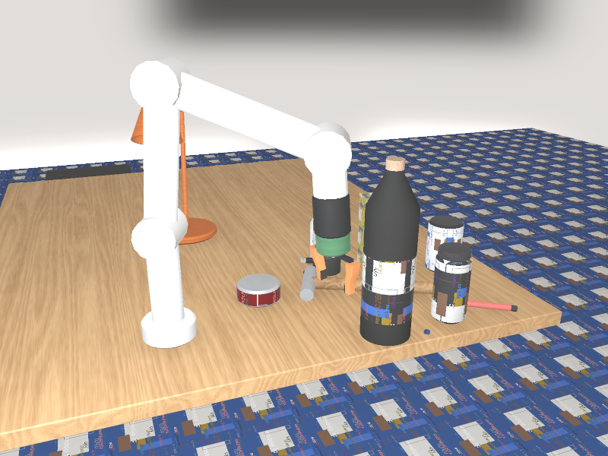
Where along the depth axis is the bottle seen at (389, 258), counting from the camera (centimetres)? Return JSON.
Answer:
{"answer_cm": 90.5}
depth from camera for the can seen at (258, 290)
In centimetres, please. Return JSON.
Answer:
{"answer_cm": 107.3}
Find the depth of the jar seen at (451, 283). In centimetres, please. Return JSON.
Answer:
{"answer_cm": 99.5}
How far off is the marker seen at (492, 305) from whoever took this picture (centimetres)? Return JSON.
Answer:
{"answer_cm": 107.6}
I'd like to know which is nearer the camera: the point at (341, 348) or the point at (512, 440). Return JSON.
Answer:
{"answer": "point at (341, 348)"}
is the camera less than 110 cm away from the point at (150, 189)
Return JSON.
Answer:
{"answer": true}
Estimate depth: the point at (387, 317). In centimetres, please. Return JSON.
Answer:
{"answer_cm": 94.2}
What is the direct line distance between the jar seen at (451, 283) and the bottle seen at (389, 258) (centimetres)? Return JSON.
Answer:
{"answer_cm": 15.9}
